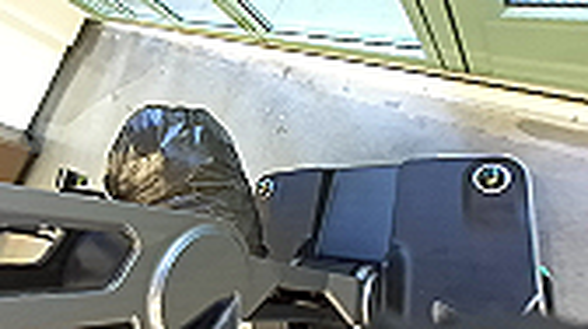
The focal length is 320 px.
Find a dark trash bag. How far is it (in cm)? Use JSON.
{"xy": [173, 162], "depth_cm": 46.2}
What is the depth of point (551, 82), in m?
0.76
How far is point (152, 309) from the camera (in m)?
0.25
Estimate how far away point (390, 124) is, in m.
1.04
